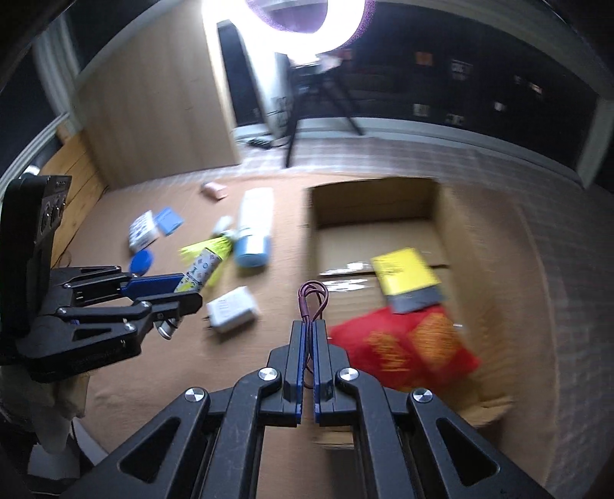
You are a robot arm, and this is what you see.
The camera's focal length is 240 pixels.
closer one (the surface at (376,332), the surface at (260,250)) - The surface at (376,332).
camera depth of the surface at (427,187) - 10 inches.
estimated 3D distance, the surface at (376,332) to the surface at (170,259) - 13 inches.
camera-to-surface at (170,259) distance - 13 inches.
camera range to the surface at (428,380) - 6 inches.
